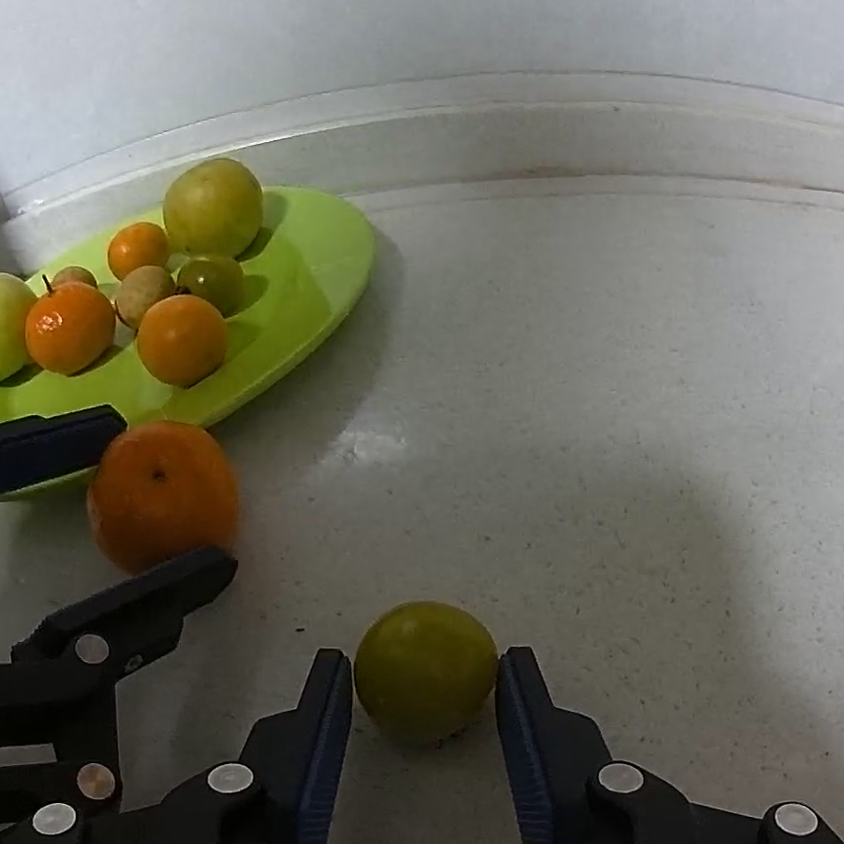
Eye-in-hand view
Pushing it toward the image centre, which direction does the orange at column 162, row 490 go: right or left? Right.
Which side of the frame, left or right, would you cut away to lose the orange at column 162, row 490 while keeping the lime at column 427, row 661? Left.
